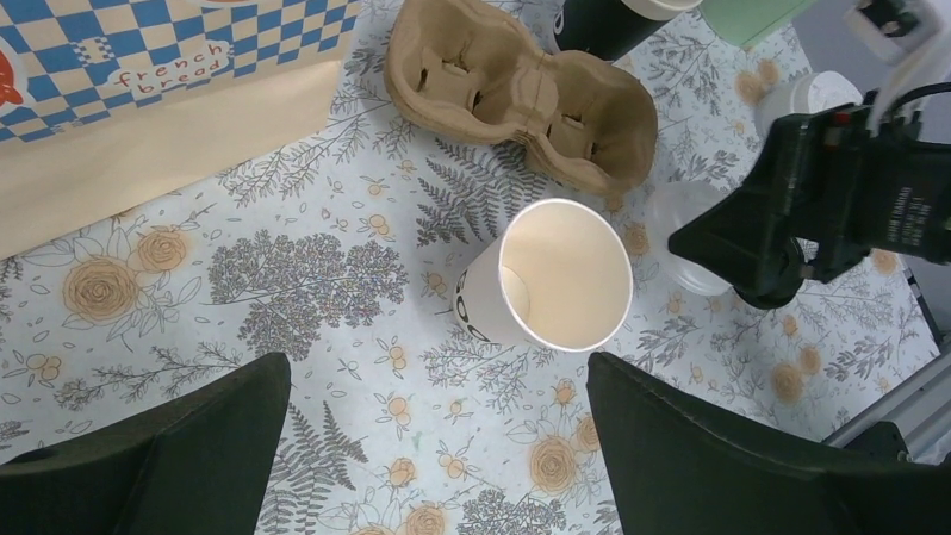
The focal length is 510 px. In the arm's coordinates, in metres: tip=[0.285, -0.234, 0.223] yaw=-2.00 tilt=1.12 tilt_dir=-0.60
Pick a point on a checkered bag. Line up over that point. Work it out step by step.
Checkered bag: pixel (61, 68)
Spot straight below the gripper: (337, 382)
Offset right in the image ≈ -0.127 m
Offset up in the image ≈ 0.108 m
Image right, in the arm's axes = (cos(yaw), sin(yaw)) = (cos(-2.00), sin(-2.00)) = (-0.416, -0.909)
Image up, in the arm's axes = (-sin(yaw), cos(yaw)) = (0.909, -0.416)
Move = offset right × image right + offset up × image up = -0.127 × (-0.416, -0.909) + 0.108 × (0.909, -0.416) = (0.151, 0.071) m
Goal = tip + move = (0.285, -0.234) + (0.151, 0.071) = (0.436, -0.163) m
Distance to move = √(0.151² + 0.071²) = 0.167 m
Lined up before the move (within 0.02 m)? 0.167 ≥ 0.02, so no
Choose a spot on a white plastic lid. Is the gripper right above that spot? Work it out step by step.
White plastic lid: pixel (678, 199)
Spot straight below the gripper: (337, 382)
Offset right in the image ≈ 0.262 m
Offset up in the image ≈ 0.150 m
Image right, in the arm's axes = (cos(yaw), sin(yaw)) = (cos(-2.00), sin(-2.00)) = (-0.416, -0.909)
Image up, in the arm's axes = (-sin(yaw), cos(yaw)) = (0.909, -0.416)
Move = offset right × image right + offset up × image up = 0.262 × (-0.416, -0.909) + 0.150 × (0.909, -0.416) = (0.027, -0.301) m
Goal = tip + move = (0.285, -0.234) + (0.027, -0.301) = (0.312, -0.535) m
Distance to move = √(0.027² + (-0.301)²) = 0.302 m
Lined up (within 0.02 m)? 0.302 ≥ 0.02, so no
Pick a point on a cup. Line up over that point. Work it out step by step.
Cup: pixel (541, 292)
Spot straight below the gripper: (337, 382)
Offset right in the image ≈ 0.138 m
Offset up in the image ≈ 0.065 m
Image right, in the arm's axes = (cos(yaw), sin(yaw)) = (cos(-2.00), sin(-2.00)) = (-0.416, -0.909)
Image up, in the arm's axes = (-sin(yaw), cos(yaw)) = (0.909, -0.416)
Move = offset right × image right + offset up × image up = 0.138 × (-0.416, -0.909) + 0.065 × (0.909, -0.416) = (0.002, -0.152) m
Goal = tip + move = (0.285, -0.234) + (0.002, -0.152) = (0.287, -0.386) m
Distance to move = √(0.002² + (-0.152)²) = 0.152 m
Lined up before the move (within 0.02 m)? 0.152 ≥ 0.02, so no
